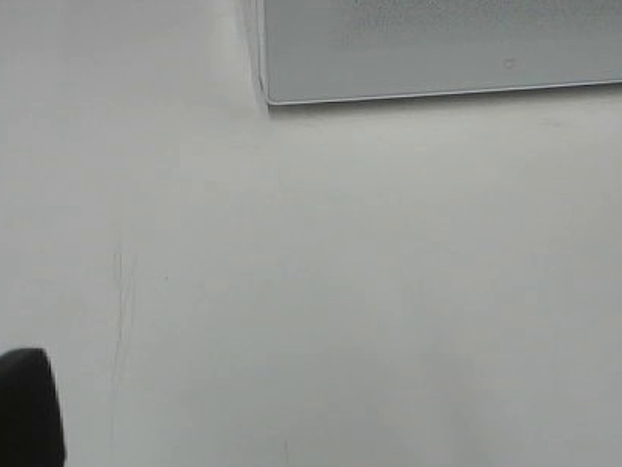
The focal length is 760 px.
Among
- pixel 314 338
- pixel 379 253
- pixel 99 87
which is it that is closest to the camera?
pixel 314 338

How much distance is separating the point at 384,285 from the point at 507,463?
0.123 m

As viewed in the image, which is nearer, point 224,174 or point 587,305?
point 587,305

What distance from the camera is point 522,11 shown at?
498 mm

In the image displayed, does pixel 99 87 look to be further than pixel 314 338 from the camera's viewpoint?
Yes

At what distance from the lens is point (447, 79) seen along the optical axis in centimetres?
53.7

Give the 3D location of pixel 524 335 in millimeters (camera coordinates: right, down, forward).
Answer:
(122, 58, 428)

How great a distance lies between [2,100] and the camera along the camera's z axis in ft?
1.827

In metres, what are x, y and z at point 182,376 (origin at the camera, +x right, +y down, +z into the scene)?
(-0.068, 0.076, 0.415)

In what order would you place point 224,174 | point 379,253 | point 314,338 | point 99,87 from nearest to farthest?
point 314,338 → point 379,253 → point 224,174 → point 99,87

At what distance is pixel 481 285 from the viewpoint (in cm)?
45.1

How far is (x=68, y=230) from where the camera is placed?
1.574 ft

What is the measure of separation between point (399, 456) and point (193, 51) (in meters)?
0.357

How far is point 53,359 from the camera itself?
42.2 centimetres

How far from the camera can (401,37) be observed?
1.649 ft

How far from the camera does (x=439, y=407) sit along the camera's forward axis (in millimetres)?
401

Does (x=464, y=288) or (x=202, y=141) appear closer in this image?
(x=464, y=288)

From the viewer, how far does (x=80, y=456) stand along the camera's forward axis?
1.269ft

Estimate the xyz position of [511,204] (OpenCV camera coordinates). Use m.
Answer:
(0.133, -0.019, 0.493)

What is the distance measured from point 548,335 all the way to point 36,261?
30.1 cm

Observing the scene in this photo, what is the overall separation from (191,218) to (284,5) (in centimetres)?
14.4

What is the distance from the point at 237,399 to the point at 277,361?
0.098ft

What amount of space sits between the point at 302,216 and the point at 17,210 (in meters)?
0.175
